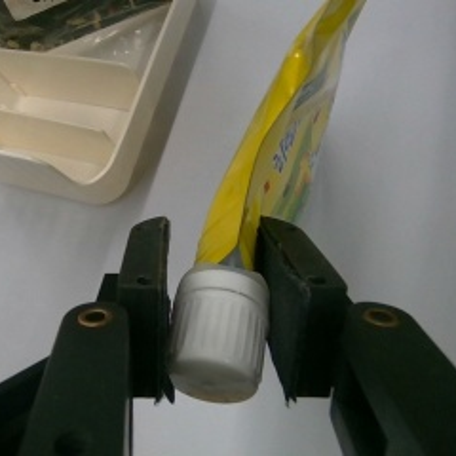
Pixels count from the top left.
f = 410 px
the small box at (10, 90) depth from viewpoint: 34.1cm.
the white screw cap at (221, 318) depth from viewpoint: 8.2cm.
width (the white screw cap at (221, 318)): 1.9cm.
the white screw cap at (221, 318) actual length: 2.8cm.
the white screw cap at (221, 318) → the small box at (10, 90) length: 32.4cm.
